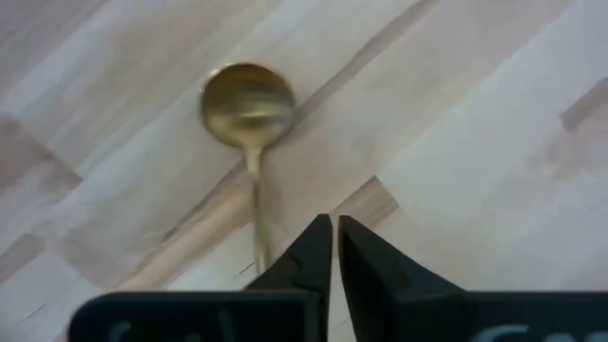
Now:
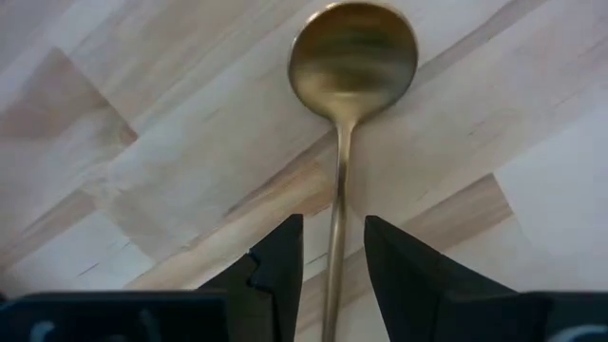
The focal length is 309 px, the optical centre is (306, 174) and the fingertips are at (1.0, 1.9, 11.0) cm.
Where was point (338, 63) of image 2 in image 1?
[238, 106]
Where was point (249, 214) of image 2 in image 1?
[185, 235]
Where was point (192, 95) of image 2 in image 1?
[127, 141]
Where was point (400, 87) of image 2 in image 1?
[288, 119]
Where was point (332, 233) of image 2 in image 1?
[256, 243]
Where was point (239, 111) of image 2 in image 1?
[166, 150]
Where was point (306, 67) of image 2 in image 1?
[215, 112]
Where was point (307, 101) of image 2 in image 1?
[220, 136]
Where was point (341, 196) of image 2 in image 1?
[259, 210]
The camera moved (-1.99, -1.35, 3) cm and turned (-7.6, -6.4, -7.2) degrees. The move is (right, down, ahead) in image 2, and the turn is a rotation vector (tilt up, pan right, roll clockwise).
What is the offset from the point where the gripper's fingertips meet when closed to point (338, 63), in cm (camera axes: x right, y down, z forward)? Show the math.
Same point in image 1: (238, 106)
Lens distortion: small
With the camera's turn undone = (238, 106) rotated by (7.6, 6.4, 7.2) degrees = (283, 57)
Disparity in x = 283 - 338 = -55 px
Pixels from centre = 283 - 306 = -23 px
Depth = (focal length × move right - pixels from centre × move ahead) / disparity = (309 × (-1.99) - (-23) × 3) / (-55) = (-614.91 - (-69)) / (-55) = -545.91 / (-55) = 9.9 cm
Right of the camera = (x - centre x) × depth / focal length = (338 - 306) × 9.9 / 309 = 1.0 cm
Down from the camera = (y - centre y) × depth / focal length = (63 - 174) × 9.9 / 309 = -3.6 cm
From the fingertips = (right, down, depth) - fingertips = (1.0, -3.6, 9.9) - (1.0, 1.9, 11.0) = (0.0, -5.5, -1.1) cm
Is that point where the fingertips would close? no
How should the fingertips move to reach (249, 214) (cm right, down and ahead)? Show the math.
Same point in image 1: (185, 235)
Lens distortion: small
With the camera's turn undone = (185, 235) rotated by (7.6, 6.4, 7.2) degrees = (221, 179)
Disparity in y = 179 - 214 = -35 px
Pixels from centre = 179 - 174 = 5 px
Depth = (focal length × move down - pixels from centre × move ahead) / disparity = (309 × (-1.35) - 5 × 3) / (-35) = (-417.15 - 15) / (-35) = -432.15 / (-35) = 12.3 cm
Right of the camera = (x - centre x) × depth / focal length = (249 - 306) × 12.3 / 309 = -2.3 cm
Down from the camera = (y - centre y) × depth / focal length = (214 - 174) × 12.3 / 309 = 1.6 cm
From the fingertips = (right, down, depth) - fingertips = (-2.3, 1.6, 12.3) - (1.0, 1.9, 11.0) = (-3.3, -0.3, 1.3) cm
Is that point where the fingertips would close? maybe
